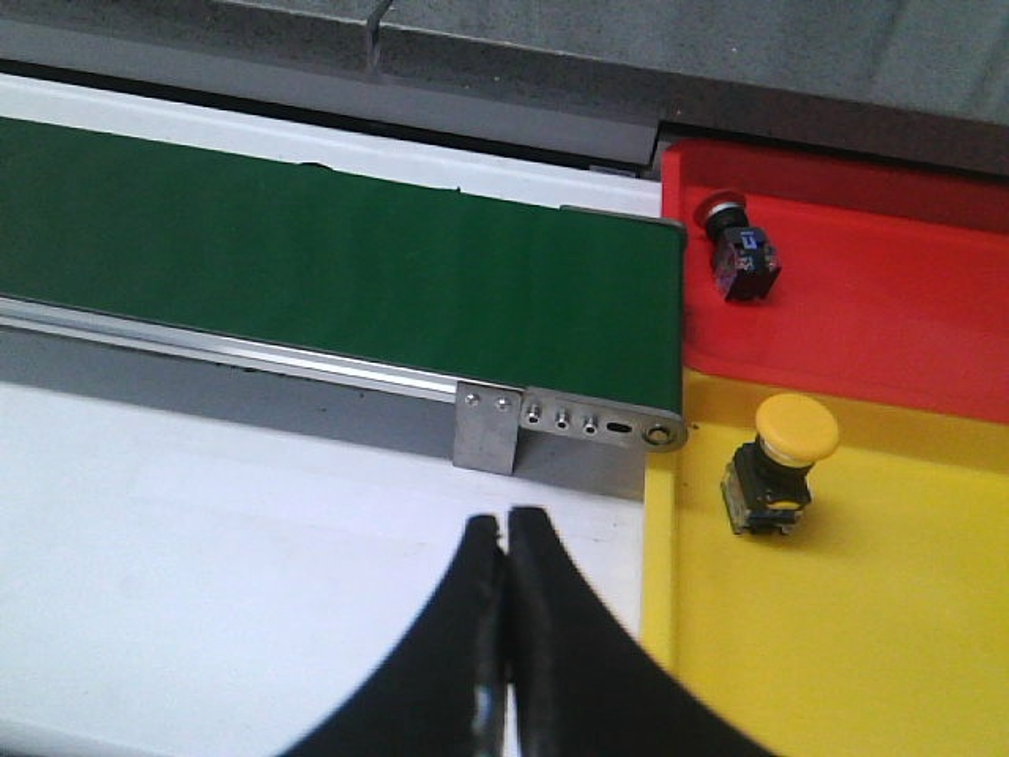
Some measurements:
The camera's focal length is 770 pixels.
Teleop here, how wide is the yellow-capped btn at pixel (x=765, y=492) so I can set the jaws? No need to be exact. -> Roughly 0.04 metres
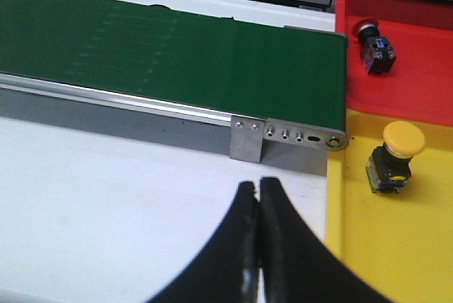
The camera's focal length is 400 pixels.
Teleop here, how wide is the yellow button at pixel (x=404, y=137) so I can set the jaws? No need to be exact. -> Roughly 0.04 metres
